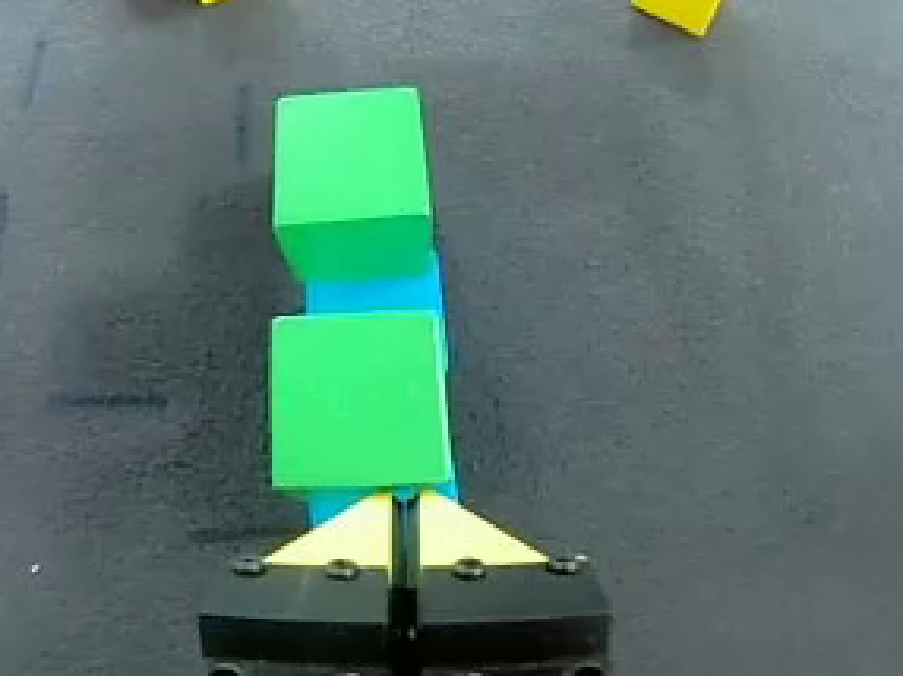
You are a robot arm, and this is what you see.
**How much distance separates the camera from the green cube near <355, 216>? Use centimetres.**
12.6 cm from the camera.

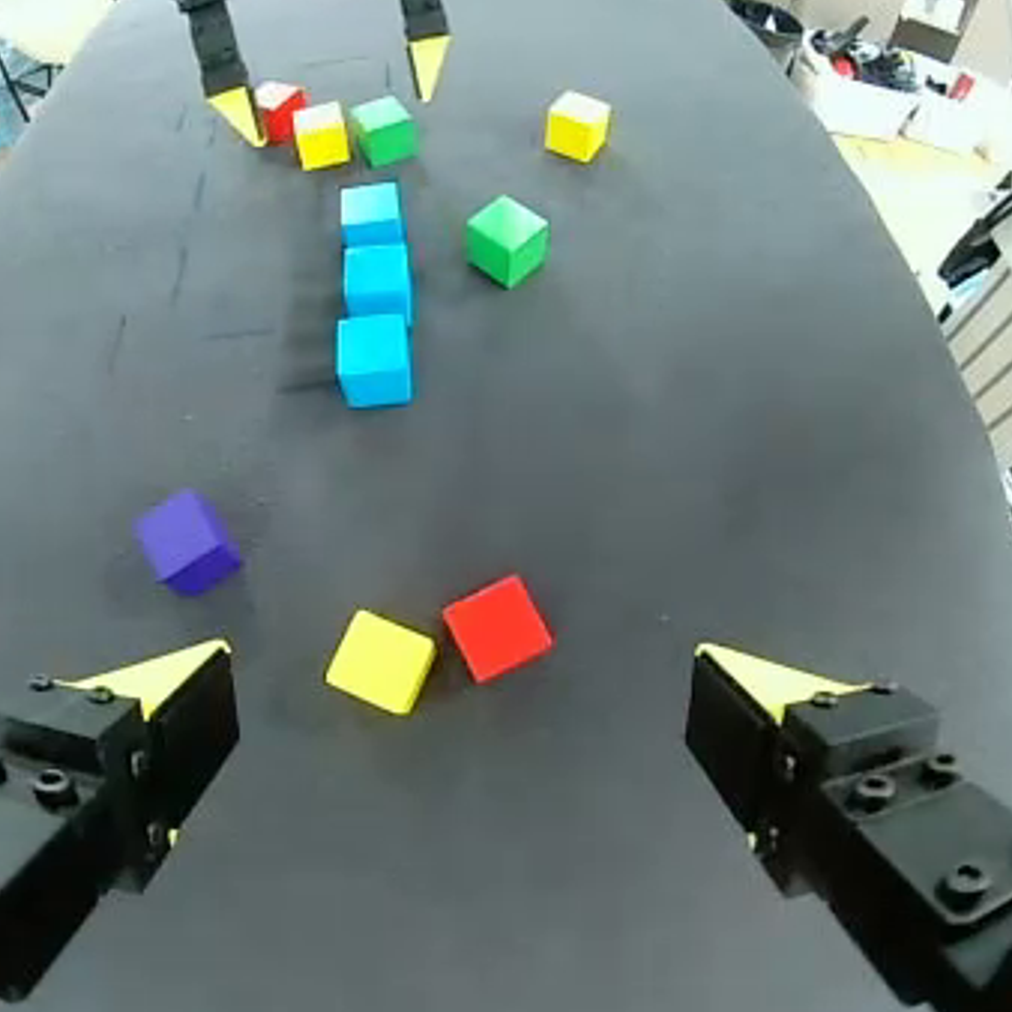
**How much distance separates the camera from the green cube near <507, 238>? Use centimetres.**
30.1 cm from the camera.

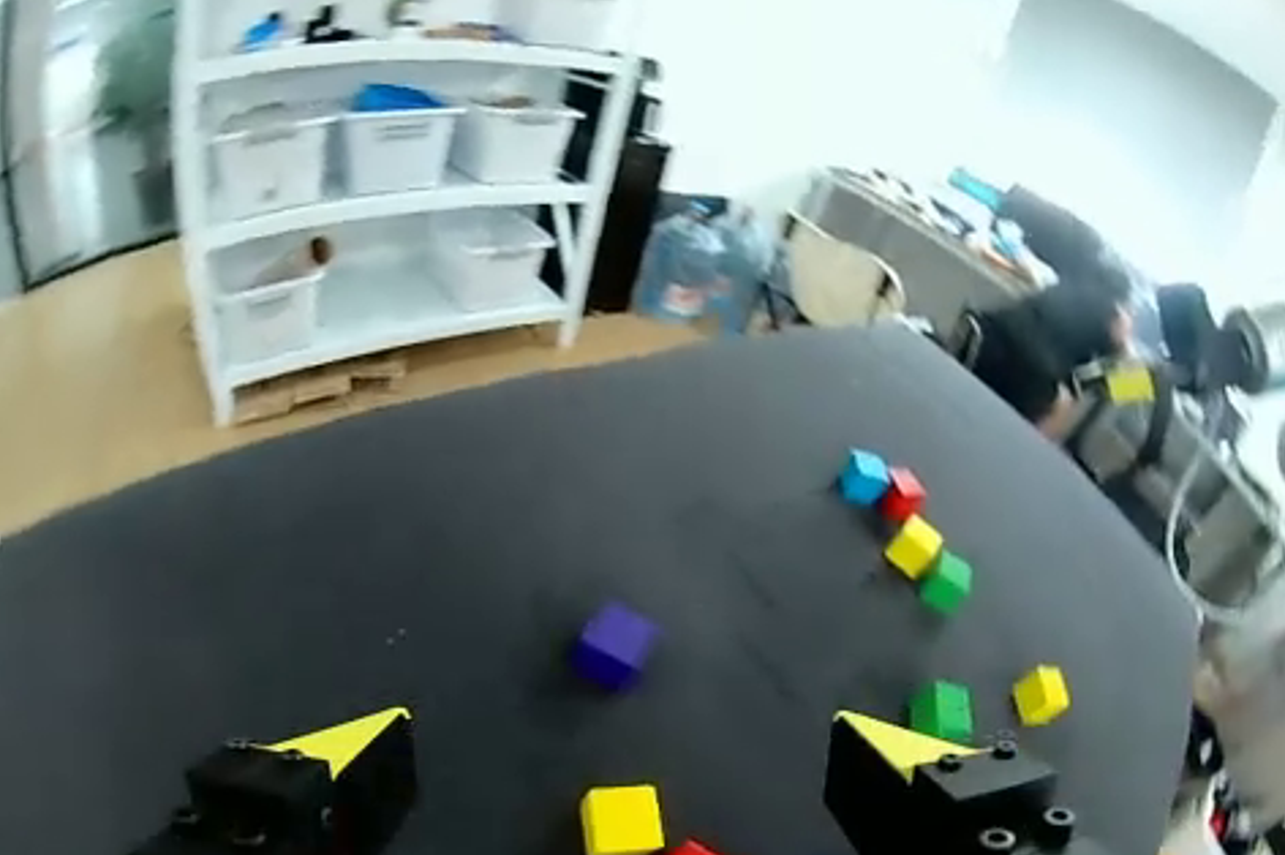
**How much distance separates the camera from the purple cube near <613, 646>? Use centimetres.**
28.5 cm from the camera.

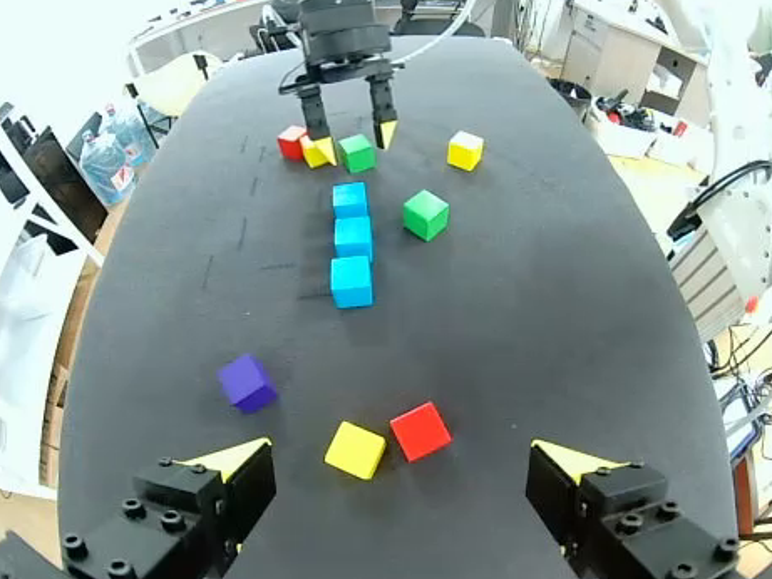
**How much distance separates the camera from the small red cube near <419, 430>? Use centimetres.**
21.9 cm from the camera.

